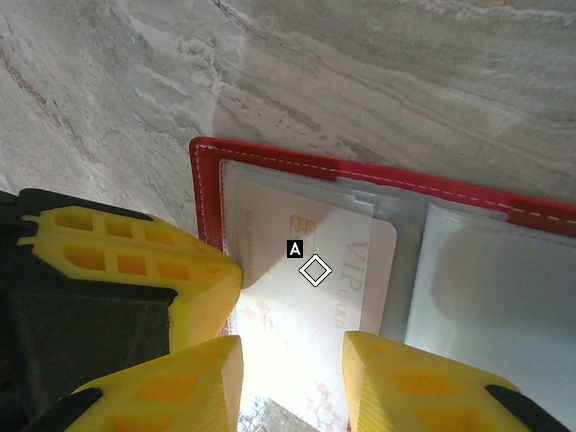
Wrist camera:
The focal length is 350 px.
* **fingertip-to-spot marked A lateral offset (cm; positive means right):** 0.7
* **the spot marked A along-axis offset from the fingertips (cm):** 2.0
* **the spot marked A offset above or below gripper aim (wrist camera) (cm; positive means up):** 1.1
